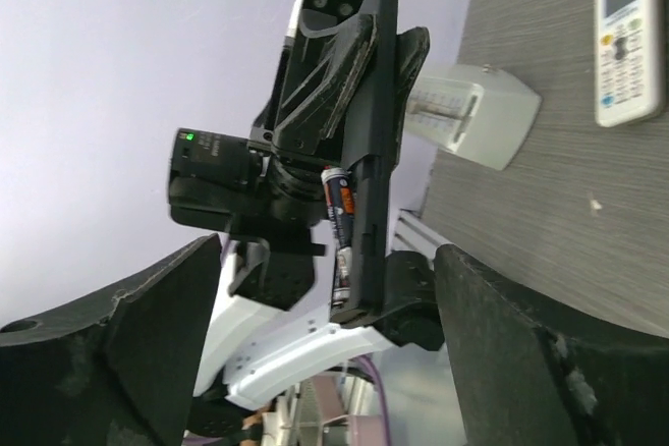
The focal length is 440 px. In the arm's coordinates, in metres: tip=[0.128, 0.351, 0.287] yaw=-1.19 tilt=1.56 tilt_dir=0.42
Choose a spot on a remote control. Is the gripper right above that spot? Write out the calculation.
Remote control: pixel (629, 36)
Going straight down, the gripper lands at: (345, 255)
Offset right in the picture ~ 0.001 m
Offset up in the picture ~ 0.229 m
Picture right, in the arm's axes = (cos(yaw), sin(yaw)) = (cos(-1.19), sin(-1.19)) = (0.372, -0.928)
Picture up, in the arm's axes = (-sin(yaw), cos(yaw)) = (0.928, 0.372)
Move = offset right * picture right + offset up * picture up = 0.001 * (0.372, -0.928) + 0.229 * (0.928, 0.372) = (0.213, 0.084) m
Goal = tip + move = (0.128, 0.351) + (0.213, 0.084) = (0.341, 0.435) m
Distance to move = sqrt(0.213**2 + 0.084**2) = 0.229 m
Lined up (within 0.02 m)? 0.229 >= 0.02, so no
